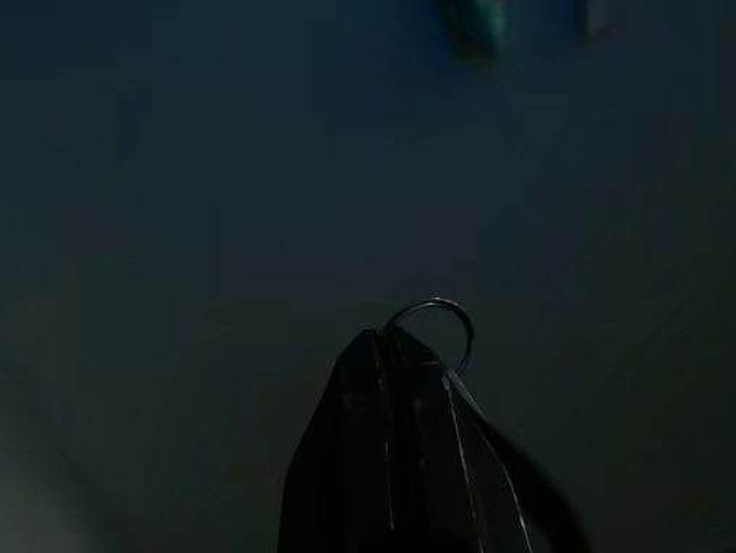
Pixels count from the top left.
the depth at the point at (x=97, y=511)?

774mm

the depth at the point at (x=411, y=350)?

97mm

the depth at the point at (x=31, y=472)?

741mm

the depth at the point at (x=449, y=421)?

80mm

the depth at the point at (x=28, y=437)?

736mm

the depth at the point at (x=468, y=507)?

70mm

What depth does the camera see the point at (x=558, y=16) at?

451mm

